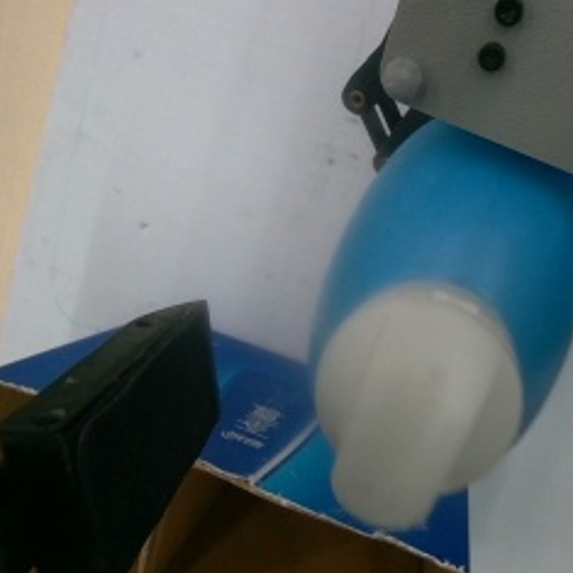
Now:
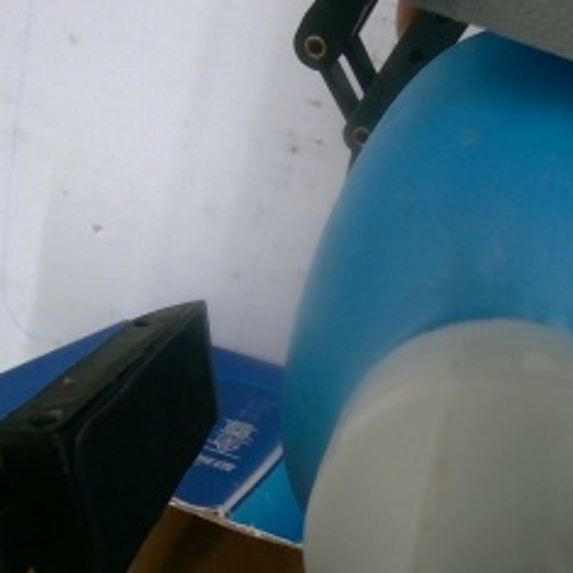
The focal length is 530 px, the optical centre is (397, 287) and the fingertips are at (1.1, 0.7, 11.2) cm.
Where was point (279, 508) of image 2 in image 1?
[304, 483]
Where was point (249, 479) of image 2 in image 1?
[277, 456]
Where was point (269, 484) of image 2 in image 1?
[294, 462]
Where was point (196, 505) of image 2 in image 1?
[229, 473]
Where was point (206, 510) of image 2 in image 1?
[238, 478]
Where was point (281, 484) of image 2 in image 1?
[305, 463]
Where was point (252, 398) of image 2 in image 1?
[278, 389]
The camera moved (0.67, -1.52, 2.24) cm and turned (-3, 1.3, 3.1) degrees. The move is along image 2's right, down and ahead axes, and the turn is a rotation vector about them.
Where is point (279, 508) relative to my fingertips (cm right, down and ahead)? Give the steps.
In image 1: (304, 483)
Lens distortion: small
Corrected for the turn = (304, 483) rotated by (3, -1.3, -3.1) degrees = (303, 458)
Parallax in y = 458 − 508 = -50 px
Pixels from centre = 458 − 287 = 171 px
Depth = (focal length × move down − pixels from centre × move ahead) / parallax = (530 × (-1.52) − 171 × 2.24) / (-50) = (-805.6 − 383.04) / (-50) = -1188.64 / (-50) = 23.8 cm
Right of the camera = (x − centre x) × depth / focal length = (279 − 397) × 23.8 / 530 = -5.3 cm
Down from the camera = (y − centre y) × depth / focal length = (508 − 287) × 23.8 / 530 = 9.9 cm
From the fingertips = (right, down, depth) − fingertips = (-5.3, 9.9, 23.8) − (1.1, 0.7, 11.2) = (-6.4, 9.2, 12.6) cm
If I closed now, would that point be between the fingertips? no
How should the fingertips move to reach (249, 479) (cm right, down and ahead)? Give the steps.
In image 1: (277, 456)
Lens distortion: small
Corrected for the turn = (277, 456) rotated by (3, -1.3, -3.1) degrees = (275, 433)
Parallax in y = 433 − 479 = -46 px
Pixels from centre = 433 − 287 = 146 px
Depth = (focal length × move down − pixels from centre × move ahead) / parallax = (530 × (-1.52) − 146 × 2.24) / (-46) = (-805.6 − 327.04) / (-46) = -1132.64 / (-46) = 24.6 cm
Right of the camera = (x − centre x) × depth / focal length = (249 − 397) × 24.6 / 530 = -6.9 cm
Down from the camera = (y − centre y) × depth / focal length = (479 − 287) × 24.6 / 530 = 8.9 cm
From the fingertips = (right, down, depth) − fingertips = (-6.9, 8.9, 24.6) − (1.1, 0.7, 11.2) = (-8.0, 8.2, 13.4) cm
If I closed now, would that point be between the fingertips? no
